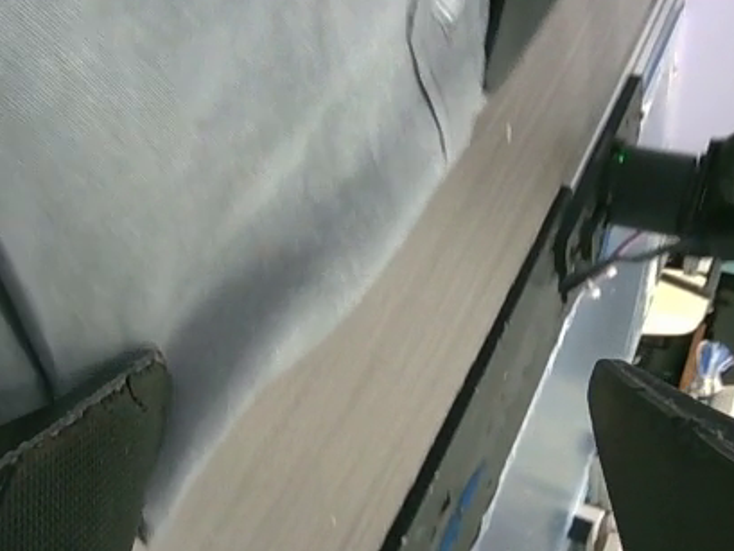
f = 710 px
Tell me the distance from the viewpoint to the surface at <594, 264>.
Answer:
Roughly 50.3 cm.
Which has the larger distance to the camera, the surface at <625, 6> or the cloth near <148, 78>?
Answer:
The surface at <625, 6>.
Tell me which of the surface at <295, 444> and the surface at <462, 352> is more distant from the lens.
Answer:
The surface at <462, 352>.
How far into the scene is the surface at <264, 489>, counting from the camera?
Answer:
Roughly 21.8 cm.
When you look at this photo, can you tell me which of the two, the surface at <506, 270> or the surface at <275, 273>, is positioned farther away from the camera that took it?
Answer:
The surface at <506, 270>.
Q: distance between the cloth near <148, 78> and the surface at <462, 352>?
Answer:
Roughly 24.8 cm.
